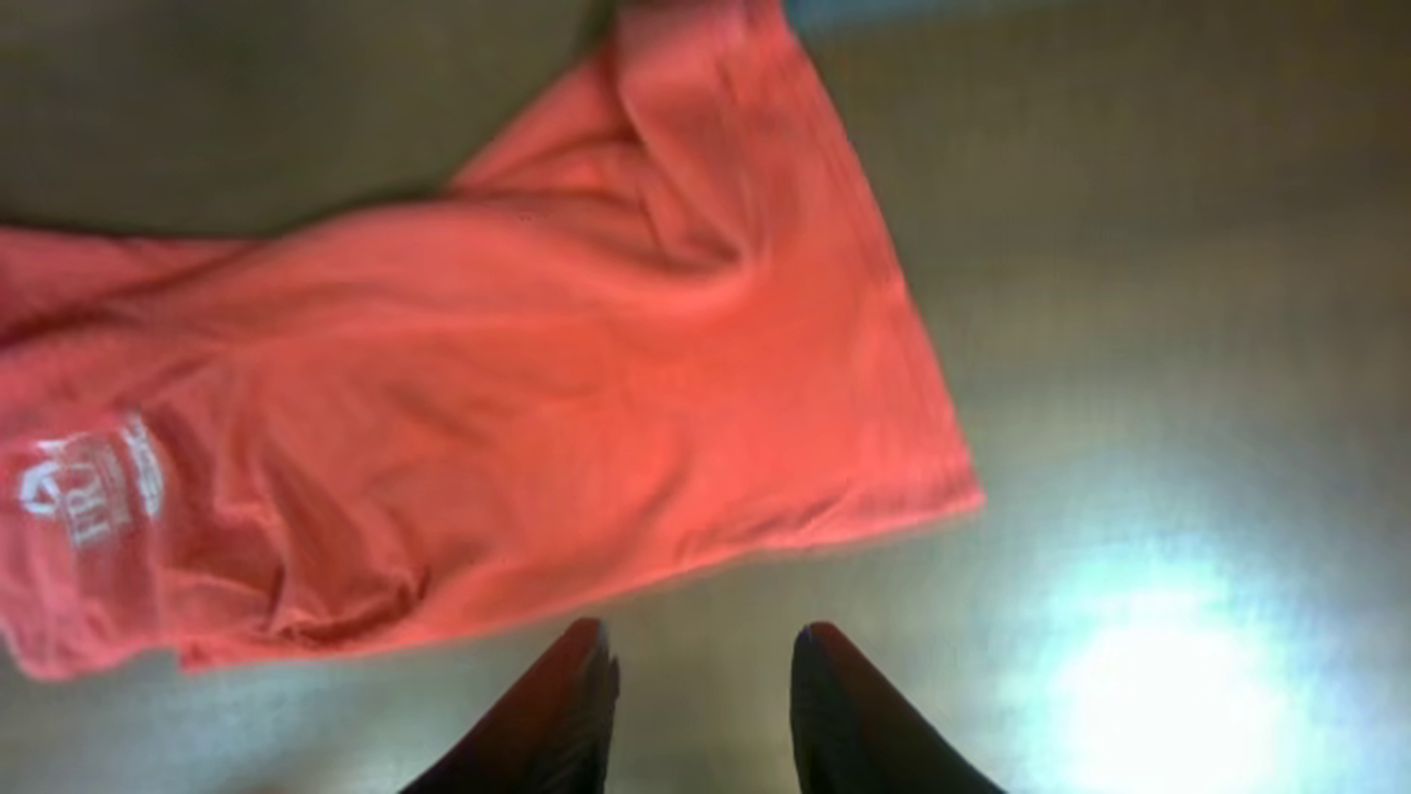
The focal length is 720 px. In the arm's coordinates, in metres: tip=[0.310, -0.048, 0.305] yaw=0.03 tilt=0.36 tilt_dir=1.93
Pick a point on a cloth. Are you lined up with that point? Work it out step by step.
Cloth: pixel (389, 428)
Going straight down, the gripper lands at: (770, 409)
Offset right in the picture ≈ -0.235 m
Offset up in the picture ≈ -0.015 m
Picture right, in the arm's axes = (cos(yaw), sin(yaw)) = (cos(0.03), sin(0.03)) = (1.000, 0.030)
Picture up, in the arm's axes = (-sin(yaw), cos(yaw)) = (-0.030, 1.000)
Move = offset right × picture right + offset up × picture up = -0.235 × (1.000, 0.030) + (-0.015) × (-0.030, 1.000) = (-0.235, -0.022) m
Target = tip + move = (0.310, -0.048) + (-0.235, -0.022) = (0.075, -0.070) m
Distance to move = √((-0.235)² + (-0.022)²) = 0.236 m
Lined up (within 0.02 m)? 0.236 ≥ 0.02, so no
